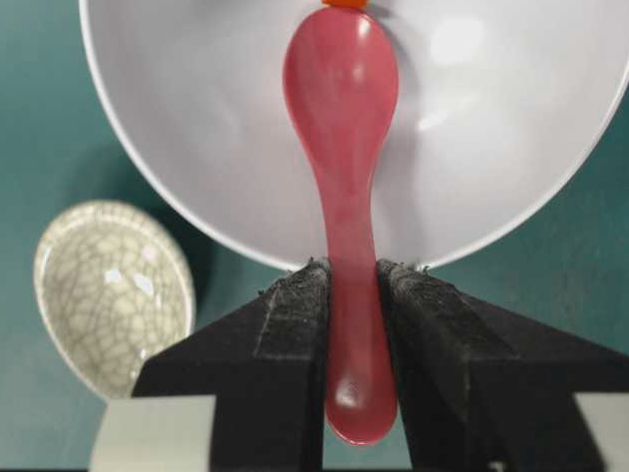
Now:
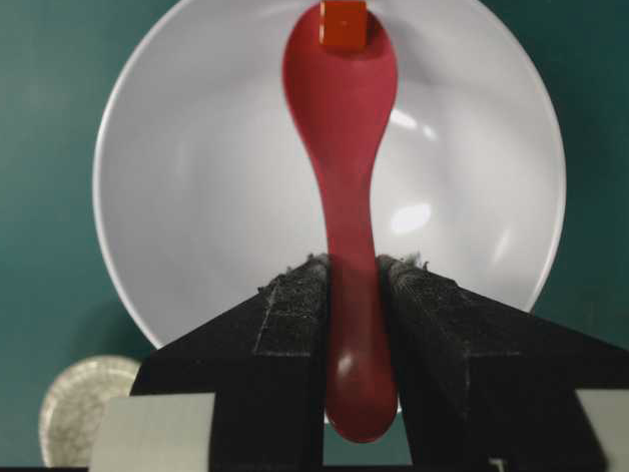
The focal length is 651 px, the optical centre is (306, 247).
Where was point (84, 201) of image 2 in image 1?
[74, 22]
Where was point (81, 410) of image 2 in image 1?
[78, 260]
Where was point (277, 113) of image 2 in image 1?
out of view
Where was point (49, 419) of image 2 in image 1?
[44, 267]
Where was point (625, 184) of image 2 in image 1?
out of view
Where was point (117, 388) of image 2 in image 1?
[117, 237]
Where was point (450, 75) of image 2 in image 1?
out of view
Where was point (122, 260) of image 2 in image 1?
[117, 85]
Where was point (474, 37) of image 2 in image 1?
out of view
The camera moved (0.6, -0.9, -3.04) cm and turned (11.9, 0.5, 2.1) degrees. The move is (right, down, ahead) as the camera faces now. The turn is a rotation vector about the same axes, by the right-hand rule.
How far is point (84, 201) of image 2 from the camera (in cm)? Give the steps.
Same point in image 1: (74, 22)
Lens distortion: small
Corrected for the turn = (74, 22) rotated by (-11.9, -0.5, -2.1) degrees = (73, 173)
Disparity in y = 173 - 201 = -28 px
Pixels from centre = 173 - 247 = -74 px
Depth = (focal length * move down - pixels from centre * move ahead) / disparity = (651 * (-0.9) - (-74) * (-3.04)) / (-28) = (-585.9 - 224.96) / (-28) = -810.86 / (-28) = 29.0 cm
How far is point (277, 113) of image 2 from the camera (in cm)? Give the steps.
Same point in image 1: out of view, so can't triangulate
Depth: about 25.9 cm
